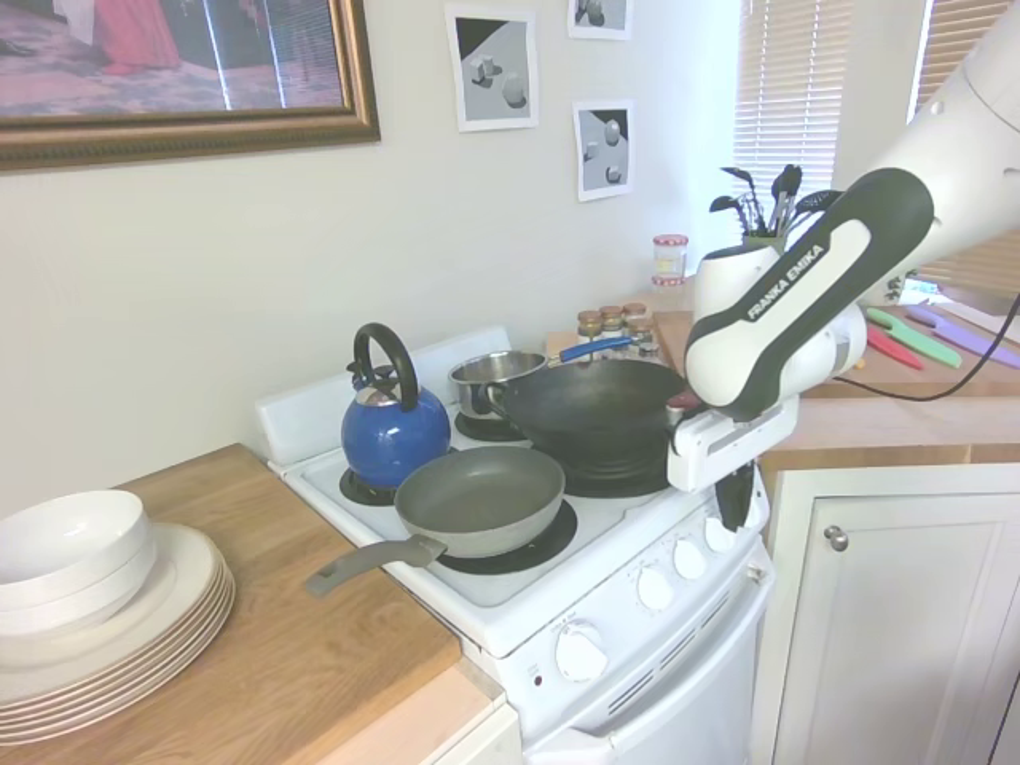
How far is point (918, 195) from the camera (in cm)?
40.3
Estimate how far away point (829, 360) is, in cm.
56.1
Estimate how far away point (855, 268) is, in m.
0.437
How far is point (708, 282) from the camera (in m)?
0.645
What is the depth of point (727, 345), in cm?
53.4
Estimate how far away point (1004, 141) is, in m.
0.375
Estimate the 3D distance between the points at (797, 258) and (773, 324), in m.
0.055
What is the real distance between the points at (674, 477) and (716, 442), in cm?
6.0
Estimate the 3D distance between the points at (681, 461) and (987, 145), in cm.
39.2
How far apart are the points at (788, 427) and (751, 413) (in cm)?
24.7
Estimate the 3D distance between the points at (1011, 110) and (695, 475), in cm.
42.1
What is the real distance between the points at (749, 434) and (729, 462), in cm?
4.3
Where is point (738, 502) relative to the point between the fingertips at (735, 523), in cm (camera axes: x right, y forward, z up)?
-0.6, -2.7, 3.1
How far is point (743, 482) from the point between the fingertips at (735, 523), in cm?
6.5
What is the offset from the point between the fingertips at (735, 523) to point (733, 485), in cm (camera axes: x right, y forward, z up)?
-1.7, -4.2, 5.5
